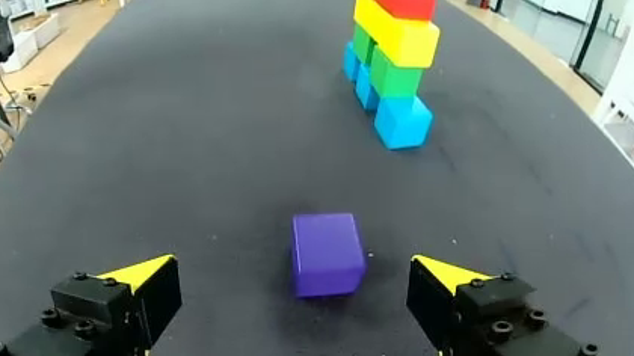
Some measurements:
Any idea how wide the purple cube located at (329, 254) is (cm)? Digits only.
3.2

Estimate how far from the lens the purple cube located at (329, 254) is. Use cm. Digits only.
13.4

